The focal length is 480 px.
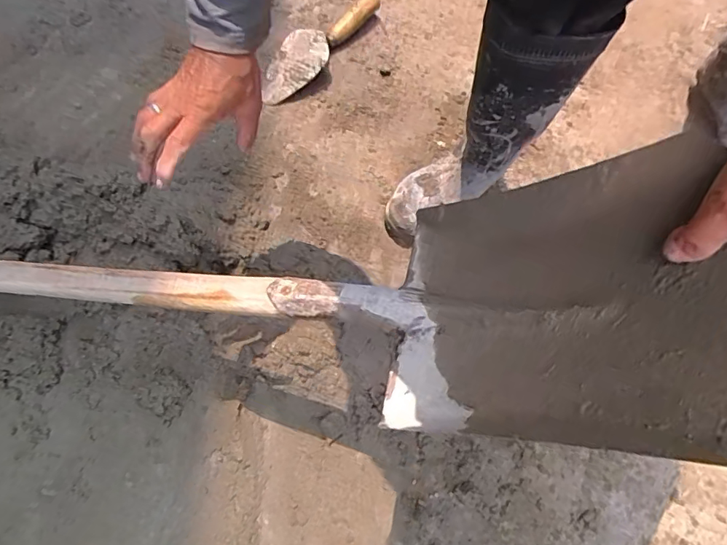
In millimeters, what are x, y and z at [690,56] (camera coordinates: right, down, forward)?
(656, -432, 1032)

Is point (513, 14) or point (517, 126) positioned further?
point (517, 126)

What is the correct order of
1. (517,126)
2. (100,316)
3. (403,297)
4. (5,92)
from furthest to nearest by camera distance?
1. (5,92)
2. (100,316)
3. (517,126)
4. (403,297)

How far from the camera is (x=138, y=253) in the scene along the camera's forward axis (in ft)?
2.396

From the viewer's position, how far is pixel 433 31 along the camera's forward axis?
0.963 metres

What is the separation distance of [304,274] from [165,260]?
215 mm

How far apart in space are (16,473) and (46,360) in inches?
6.30

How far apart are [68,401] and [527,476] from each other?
0.678m

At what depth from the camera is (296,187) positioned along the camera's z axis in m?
0.809

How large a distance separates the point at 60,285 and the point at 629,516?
2.731 feet

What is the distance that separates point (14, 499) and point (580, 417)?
0.734 meters

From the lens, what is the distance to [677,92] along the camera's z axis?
0.992 meters

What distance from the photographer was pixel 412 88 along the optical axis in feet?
3.000

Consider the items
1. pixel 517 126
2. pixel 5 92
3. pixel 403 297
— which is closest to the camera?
pixel 403 297

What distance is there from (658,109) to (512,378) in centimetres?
82.7

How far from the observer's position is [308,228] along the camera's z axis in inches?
30.88

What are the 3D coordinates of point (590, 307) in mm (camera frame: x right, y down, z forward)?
(178, 28, 392)

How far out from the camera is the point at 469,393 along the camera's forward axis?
0.408 meters

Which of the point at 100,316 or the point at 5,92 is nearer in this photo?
the point at 100,316

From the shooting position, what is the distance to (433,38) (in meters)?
0.955

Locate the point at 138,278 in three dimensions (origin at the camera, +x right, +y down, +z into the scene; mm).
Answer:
(-263, 8, 552)

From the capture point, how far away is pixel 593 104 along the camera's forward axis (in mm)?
989

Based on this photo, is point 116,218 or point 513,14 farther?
point 116,218
